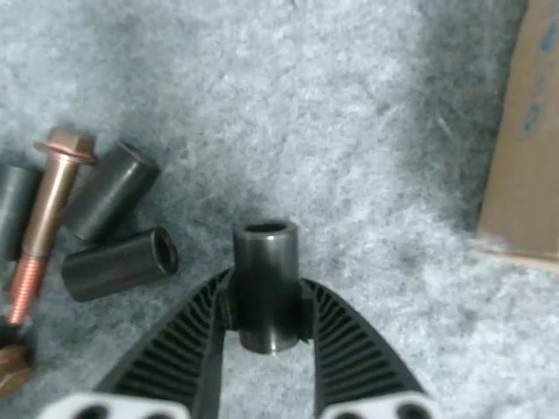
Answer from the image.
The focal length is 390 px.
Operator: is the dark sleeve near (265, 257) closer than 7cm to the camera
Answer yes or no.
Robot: No.
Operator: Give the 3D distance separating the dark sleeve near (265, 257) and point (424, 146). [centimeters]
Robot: Estimated: 6.9cm.
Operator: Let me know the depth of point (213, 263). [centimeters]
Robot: Roughly 13.9cm.
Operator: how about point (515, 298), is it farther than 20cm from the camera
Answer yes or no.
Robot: No.
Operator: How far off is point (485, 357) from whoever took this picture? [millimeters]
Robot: Roughly 126mm from the viewpoint.
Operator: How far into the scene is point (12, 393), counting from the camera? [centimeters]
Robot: Around 14.0cm.
